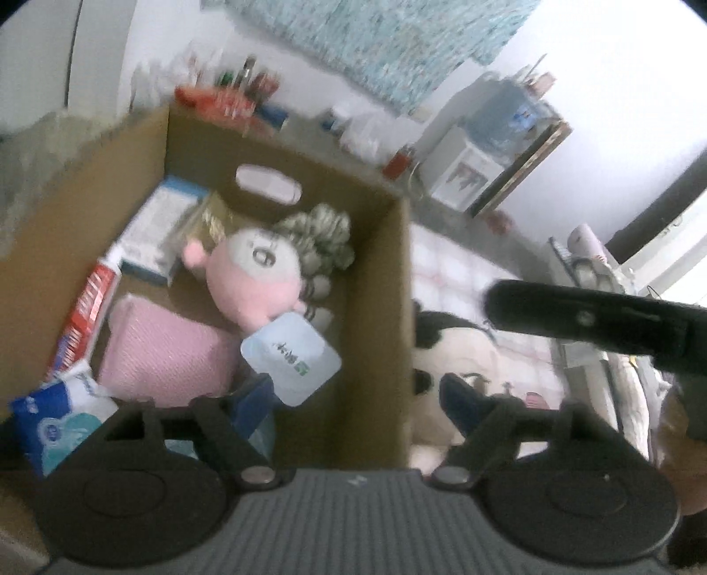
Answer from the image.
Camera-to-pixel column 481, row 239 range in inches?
66.2
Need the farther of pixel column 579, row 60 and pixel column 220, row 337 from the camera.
pixel column 579, row 60
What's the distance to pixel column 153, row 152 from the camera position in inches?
11.3
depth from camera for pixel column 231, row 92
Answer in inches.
44.8
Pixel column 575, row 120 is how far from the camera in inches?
53.0
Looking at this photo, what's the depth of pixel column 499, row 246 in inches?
69.4
